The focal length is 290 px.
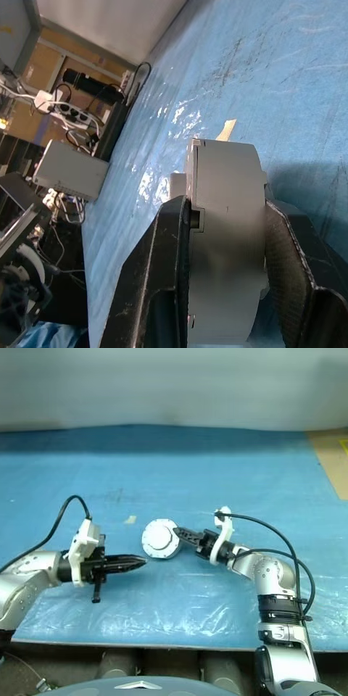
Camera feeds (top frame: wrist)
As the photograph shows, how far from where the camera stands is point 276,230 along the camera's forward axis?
8.0 centimetres

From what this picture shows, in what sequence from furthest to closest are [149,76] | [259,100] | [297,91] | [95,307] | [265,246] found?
[149,76]
[95,307]
[259,100]
[297,91]
[265,246]

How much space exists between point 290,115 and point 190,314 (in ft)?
0.395

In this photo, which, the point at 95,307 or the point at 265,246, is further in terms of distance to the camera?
the point at 95,307

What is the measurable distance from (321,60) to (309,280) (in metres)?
0.137

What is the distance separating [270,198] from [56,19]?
1.063 m

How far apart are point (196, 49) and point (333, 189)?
363 mm

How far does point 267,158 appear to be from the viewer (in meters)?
0.166

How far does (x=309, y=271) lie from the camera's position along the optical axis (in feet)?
0.200

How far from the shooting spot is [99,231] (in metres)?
0.596

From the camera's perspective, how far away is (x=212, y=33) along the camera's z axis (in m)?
0.374

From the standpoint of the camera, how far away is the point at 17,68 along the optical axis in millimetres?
912

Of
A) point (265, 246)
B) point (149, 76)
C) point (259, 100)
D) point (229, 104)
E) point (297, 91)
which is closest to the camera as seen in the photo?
point (265, 246)

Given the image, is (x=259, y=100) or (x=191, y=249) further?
(x=259, y=100)

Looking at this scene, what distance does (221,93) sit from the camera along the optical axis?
0.887 feet

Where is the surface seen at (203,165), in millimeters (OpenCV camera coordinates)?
(11, -3, 101)

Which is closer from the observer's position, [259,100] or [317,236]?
[317,236]

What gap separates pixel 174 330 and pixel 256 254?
3.7 cm

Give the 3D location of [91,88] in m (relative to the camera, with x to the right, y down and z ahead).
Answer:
(-0.288, -0.301, 1.029)

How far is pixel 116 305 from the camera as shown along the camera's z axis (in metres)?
0.061

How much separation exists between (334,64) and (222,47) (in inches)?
7.67

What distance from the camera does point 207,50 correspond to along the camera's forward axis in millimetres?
365

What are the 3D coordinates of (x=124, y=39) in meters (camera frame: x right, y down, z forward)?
(-0.162, -0.441, 0.954)
